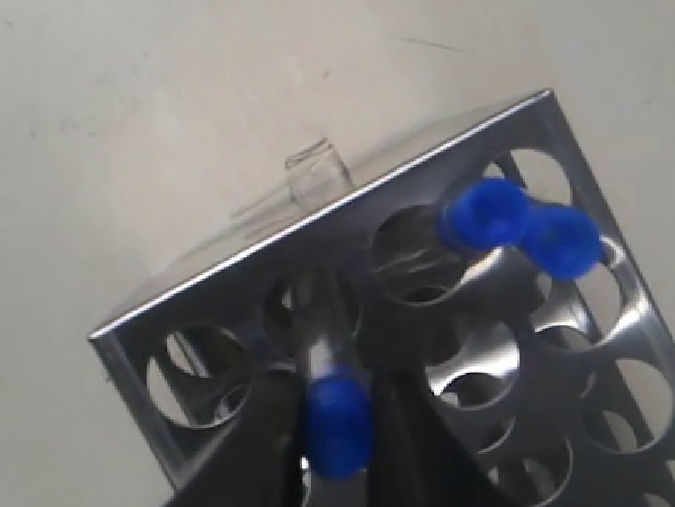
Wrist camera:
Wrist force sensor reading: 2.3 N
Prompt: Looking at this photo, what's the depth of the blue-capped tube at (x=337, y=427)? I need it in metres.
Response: 0.114 m

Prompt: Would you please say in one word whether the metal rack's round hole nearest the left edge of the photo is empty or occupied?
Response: Empty

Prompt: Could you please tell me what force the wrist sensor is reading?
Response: The wrist force sensor is reading 2.3 N.

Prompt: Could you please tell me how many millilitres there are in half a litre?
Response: There are 500 millilitres in half a litre.

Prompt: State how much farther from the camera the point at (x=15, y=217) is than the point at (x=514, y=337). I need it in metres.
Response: 0.064 m

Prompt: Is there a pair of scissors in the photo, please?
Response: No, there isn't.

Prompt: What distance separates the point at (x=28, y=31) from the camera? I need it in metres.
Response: 0.221 m

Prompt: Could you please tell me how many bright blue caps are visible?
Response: There are three bright blue caps visible.

